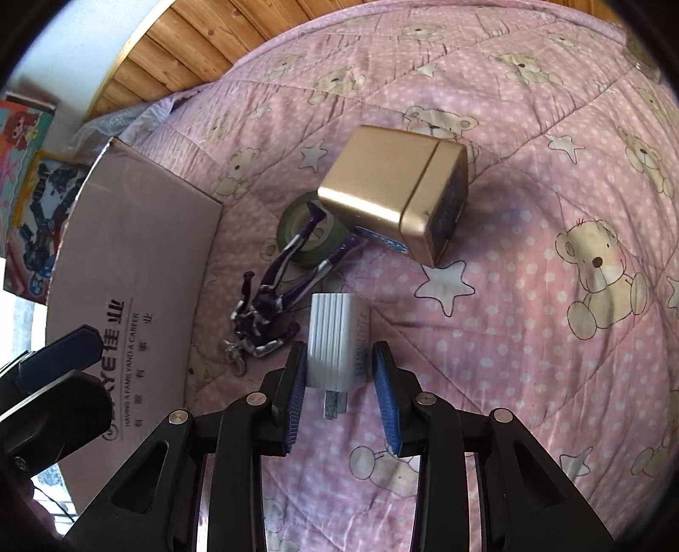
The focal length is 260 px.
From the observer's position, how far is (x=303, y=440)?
0.417 ft

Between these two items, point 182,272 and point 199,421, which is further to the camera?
point 182,272

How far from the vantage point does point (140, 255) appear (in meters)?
0.140

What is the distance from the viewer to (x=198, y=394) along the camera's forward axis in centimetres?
17.0

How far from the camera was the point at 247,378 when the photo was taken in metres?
0.153

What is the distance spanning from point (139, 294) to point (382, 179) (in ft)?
0.545

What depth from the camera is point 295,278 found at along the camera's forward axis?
155 mm

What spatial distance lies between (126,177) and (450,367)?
0.721 feet

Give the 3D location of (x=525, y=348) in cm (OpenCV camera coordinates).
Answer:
(8.5, 3.0, 9.3)

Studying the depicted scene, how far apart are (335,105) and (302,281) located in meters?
0.156

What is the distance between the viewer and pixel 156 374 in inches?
6.01

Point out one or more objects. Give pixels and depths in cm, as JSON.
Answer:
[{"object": "white charger", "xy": [337, 339], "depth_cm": 10.5}, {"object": "green tape roll", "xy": [305, 237], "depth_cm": 14.3}]

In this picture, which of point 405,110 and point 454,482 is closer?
point 454,482

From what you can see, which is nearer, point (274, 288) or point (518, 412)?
point (518, 412)

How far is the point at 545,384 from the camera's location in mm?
84

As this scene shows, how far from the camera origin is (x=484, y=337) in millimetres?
103

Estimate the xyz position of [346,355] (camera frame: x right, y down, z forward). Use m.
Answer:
(0.004, 0.030, 0.103)

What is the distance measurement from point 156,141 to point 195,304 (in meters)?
0.455
